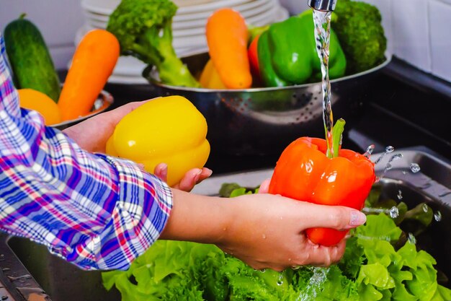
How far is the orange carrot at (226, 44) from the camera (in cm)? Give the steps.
Opposite edges: (224, 8), (232, 89)
Real span ≈ 10.2 cm
Apparent span = sqrt((232 - 224)^2 + (89 - 8)^2) = 81 px
Focal length ≈ 1070 px
Depth = focal length * real span / apparent span = 1070 * 10.2 / 81 = 134.7 cm
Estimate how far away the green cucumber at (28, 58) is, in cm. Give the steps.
Opposite edges: (23, 13), (55, 101)
Real span ≈ 12.8 cm
Apparent span = sqrt((55 - 23)^2 + (101 - 13)^2) = 94 px
Depth = focal length * real span / apparent span = 1070 * 12.8 / 94 = 145.7 cm
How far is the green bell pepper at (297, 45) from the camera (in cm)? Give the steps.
Opposite edges: (257, 55), (345, 55)
Real span ≈ 10.7 cm
Apparent span = 345 - 257 = 88 px
Depth = focal length * real span / apparent span = 1070 * 10.7 / 88 = 130.1 cm
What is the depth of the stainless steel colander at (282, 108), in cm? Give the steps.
Opposite edges: (143, 70), (382, 68)
Real span ≈ 29.2 cm
Apparent span = sqrt((382 - 143)^2 + (70 - 68)^2) = 239 px
Depth = focal length * real span / apparent span = 1070 * 29.2 / 239 = 130.7 cm
